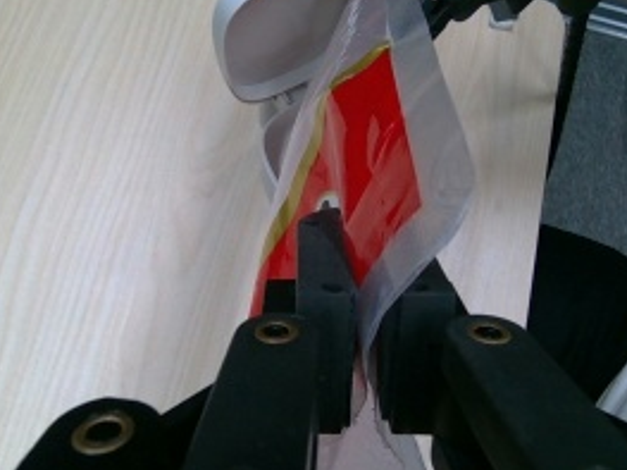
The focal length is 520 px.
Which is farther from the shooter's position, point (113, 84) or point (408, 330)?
point (113, 84)

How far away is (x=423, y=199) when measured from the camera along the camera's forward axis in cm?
8.8

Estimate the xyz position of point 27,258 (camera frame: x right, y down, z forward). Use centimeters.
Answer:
(-19.7, 1.7, 35.7)

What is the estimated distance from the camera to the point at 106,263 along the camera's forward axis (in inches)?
14.12

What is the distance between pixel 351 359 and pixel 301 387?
2.5cm

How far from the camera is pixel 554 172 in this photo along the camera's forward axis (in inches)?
42.39

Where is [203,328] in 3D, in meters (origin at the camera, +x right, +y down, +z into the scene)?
(-0.074, 0.063, 0.350)

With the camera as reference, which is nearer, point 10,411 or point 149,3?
point 10,411

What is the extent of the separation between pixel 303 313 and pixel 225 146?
0.319 metres

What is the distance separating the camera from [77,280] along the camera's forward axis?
0.354 m

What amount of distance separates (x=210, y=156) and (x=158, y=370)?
0.157 metres

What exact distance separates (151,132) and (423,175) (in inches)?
13.27

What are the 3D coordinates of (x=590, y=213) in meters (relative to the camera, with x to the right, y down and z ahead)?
(0.570, -0.044, 1.058)

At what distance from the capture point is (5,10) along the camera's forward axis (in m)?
0.413

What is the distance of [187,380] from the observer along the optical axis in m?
0.339

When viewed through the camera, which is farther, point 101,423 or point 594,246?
point 594,246

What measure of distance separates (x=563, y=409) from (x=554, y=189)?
111.5 cm

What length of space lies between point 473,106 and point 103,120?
283 mm

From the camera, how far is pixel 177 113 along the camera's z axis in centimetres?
39.5

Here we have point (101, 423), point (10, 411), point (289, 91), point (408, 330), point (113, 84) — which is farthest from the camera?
point (113, 84)

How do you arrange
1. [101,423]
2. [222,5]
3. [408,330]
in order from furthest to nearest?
[222,5]
[408,330]
[101,423]

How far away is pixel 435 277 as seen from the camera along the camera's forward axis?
9.0 centimetres

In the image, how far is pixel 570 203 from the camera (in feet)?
3.476
